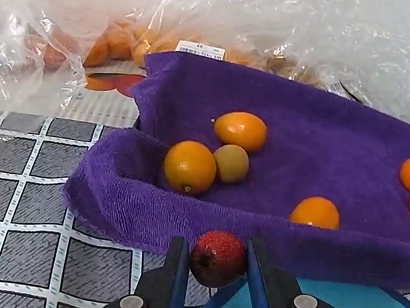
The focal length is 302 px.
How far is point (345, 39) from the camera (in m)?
0.366
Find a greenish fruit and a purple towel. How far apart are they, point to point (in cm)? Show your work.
Greenish fruit: pixel (231, 162), depth ≈ 20.2 cm
Purple towel: pixel (319, 142), depth ≈ 28.7 cm
Gap across the image ≈ 9.5 cm
Depth gap = 28.7 - 20.2 = 8.5 cm
Distance = √(gap across the image² + depth gap²) = √(9.5² + 8.5²) = 12.7 cm
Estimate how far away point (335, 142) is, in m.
0.297
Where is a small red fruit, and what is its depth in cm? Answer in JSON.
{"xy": [218, 258], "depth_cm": 11.0}
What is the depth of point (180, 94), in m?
0.261
